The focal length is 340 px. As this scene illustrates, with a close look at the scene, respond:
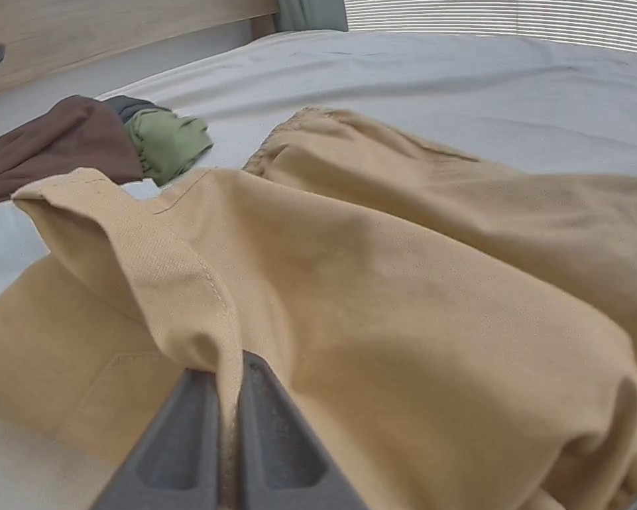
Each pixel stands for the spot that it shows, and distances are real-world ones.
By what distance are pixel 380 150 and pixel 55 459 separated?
27.9 cm

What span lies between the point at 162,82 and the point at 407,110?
51.7 cm

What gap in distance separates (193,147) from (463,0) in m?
0.987

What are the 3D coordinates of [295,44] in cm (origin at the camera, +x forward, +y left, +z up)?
(84.0, 4.1, 57.1)

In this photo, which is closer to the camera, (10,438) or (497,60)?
(10,438)

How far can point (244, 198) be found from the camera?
0.505 feet

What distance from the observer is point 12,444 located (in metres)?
0.120

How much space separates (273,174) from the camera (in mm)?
193

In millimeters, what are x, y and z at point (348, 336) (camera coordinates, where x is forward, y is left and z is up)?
(107, -9, -24)

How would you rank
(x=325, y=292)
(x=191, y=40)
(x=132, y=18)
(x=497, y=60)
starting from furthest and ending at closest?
(x=191, y=40) → (x=132, y=18) → (x=497, y=60) → (x=325, y=292)

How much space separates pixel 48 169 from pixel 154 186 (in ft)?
0.391

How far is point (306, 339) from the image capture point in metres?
0.111

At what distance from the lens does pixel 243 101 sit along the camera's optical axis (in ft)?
1.481

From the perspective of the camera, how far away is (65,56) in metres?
0.551

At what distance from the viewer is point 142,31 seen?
682 millimetres

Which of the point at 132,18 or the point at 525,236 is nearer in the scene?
the point at 525,236

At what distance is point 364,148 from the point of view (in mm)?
231

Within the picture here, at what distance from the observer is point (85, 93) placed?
62.9 centimetres

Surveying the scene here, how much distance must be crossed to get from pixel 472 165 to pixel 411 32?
86.0 cm

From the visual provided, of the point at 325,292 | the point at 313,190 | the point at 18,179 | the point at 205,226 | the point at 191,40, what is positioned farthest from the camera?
the point at 191,40

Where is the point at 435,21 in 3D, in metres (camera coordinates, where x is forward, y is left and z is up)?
(0.914, -0.400, 0.682)

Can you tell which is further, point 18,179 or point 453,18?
point 453,18

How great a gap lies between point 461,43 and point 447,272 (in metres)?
0.826
